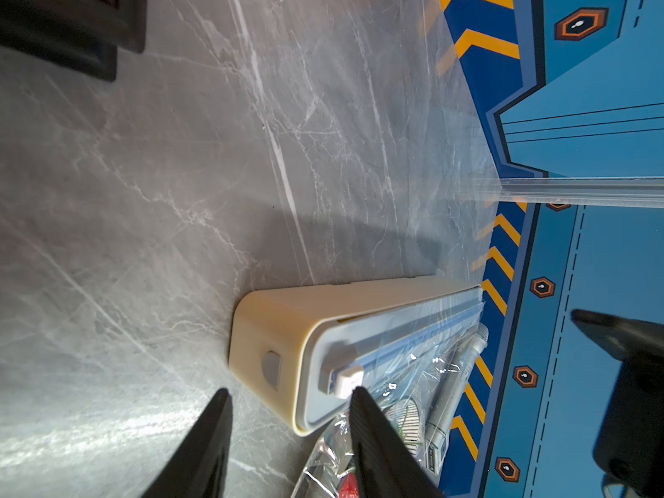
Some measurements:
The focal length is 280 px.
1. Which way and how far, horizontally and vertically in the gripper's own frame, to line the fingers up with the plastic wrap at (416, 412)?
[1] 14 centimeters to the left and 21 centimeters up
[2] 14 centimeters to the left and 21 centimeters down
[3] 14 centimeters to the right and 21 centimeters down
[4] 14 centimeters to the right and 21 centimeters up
3
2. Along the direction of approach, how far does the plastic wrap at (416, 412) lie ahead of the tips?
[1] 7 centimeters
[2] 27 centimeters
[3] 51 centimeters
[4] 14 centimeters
4
